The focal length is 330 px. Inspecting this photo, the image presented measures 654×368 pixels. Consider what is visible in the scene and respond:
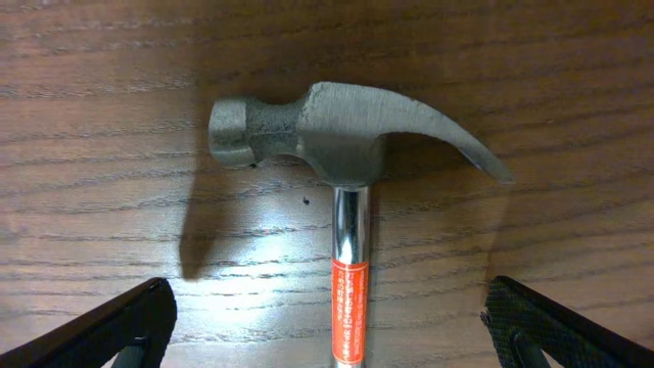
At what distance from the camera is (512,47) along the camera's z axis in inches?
2.99

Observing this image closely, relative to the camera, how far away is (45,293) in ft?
0.36

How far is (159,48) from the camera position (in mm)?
81

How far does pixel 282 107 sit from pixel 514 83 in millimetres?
55

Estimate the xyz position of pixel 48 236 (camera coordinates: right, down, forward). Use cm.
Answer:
(-8.6, 1.7, 10.2)

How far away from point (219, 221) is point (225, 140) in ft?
0.11

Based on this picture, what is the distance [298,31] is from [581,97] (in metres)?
0.07

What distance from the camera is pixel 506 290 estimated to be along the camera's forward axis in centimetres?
8.6

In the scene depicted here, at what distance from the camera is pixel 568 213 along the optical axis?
0.293 ft

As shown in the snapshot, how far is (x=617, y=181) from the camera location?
0.09m

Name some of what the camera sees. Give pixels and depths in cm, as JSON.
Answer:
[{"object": "hammer", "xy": [347, 138], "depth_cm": 7.3}]

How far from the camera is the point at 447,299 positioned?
0.10 metres

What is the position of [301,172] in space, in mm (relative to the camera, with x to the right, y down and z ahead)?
(-6, -3, 90)

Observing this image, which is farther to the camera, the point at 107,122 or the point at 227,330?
the point at 227,330

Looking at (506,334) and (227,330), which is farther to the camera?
(227,330)

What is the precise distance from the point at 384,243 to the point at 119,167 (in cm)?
7.8

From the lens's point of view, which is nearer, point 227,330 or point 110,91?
point 110,91

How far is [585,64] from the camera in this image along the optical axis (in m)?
0.08
